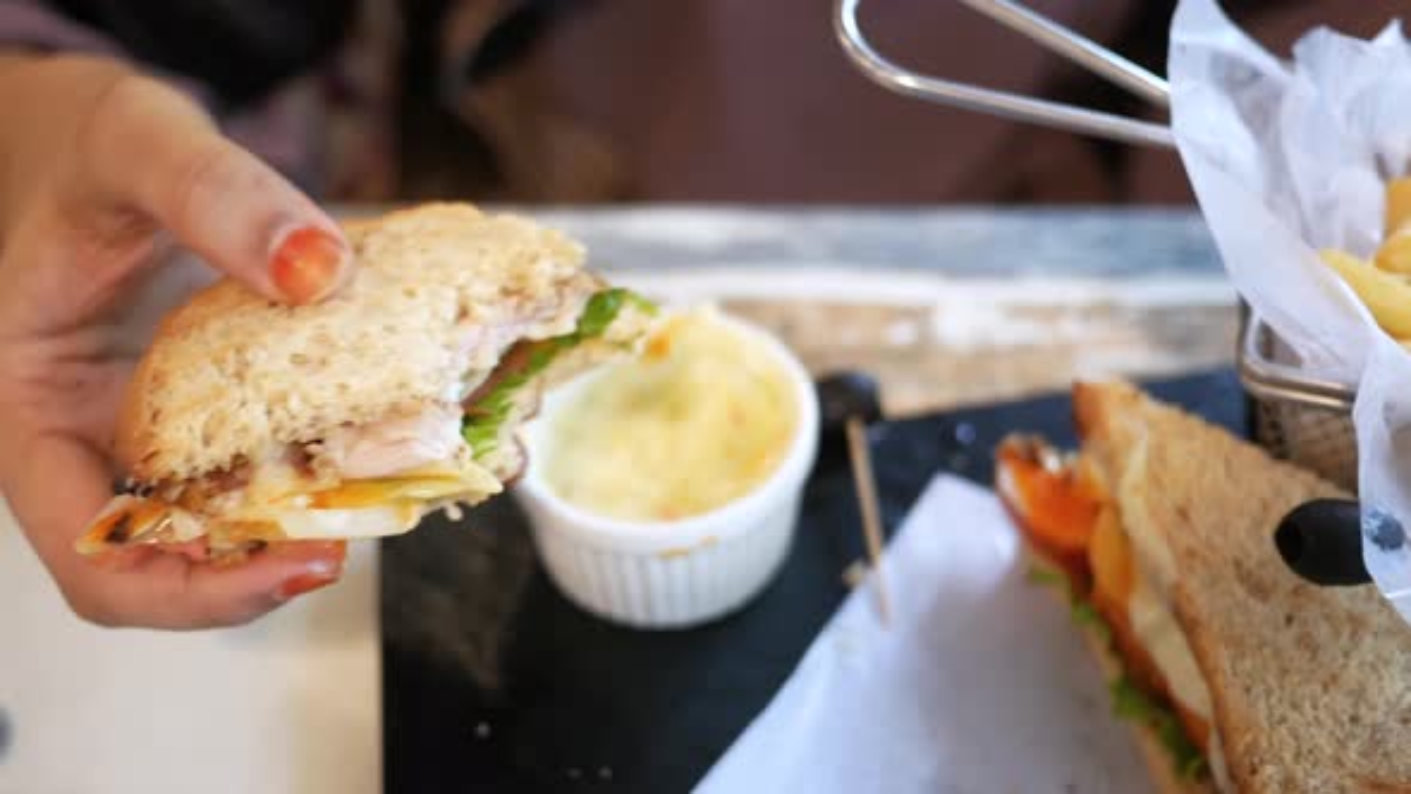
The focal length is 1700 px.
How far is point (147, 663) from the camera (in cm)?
41.3
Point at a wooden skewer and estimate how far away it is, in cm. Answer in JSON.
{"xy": [869, 508], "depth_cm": 43.0}
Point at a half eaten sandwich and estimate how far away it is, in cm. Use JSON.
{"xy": [359, 391], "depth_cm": 33.4}
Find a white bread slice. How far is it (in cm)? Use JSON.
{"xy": [345, 343], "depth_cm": 34.1}
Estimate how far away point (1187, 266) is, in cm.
53.7
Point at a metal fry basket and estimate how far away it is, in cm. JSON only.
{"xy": [1295, 407], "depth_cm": 36.4}
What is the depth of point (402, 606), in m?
0.422
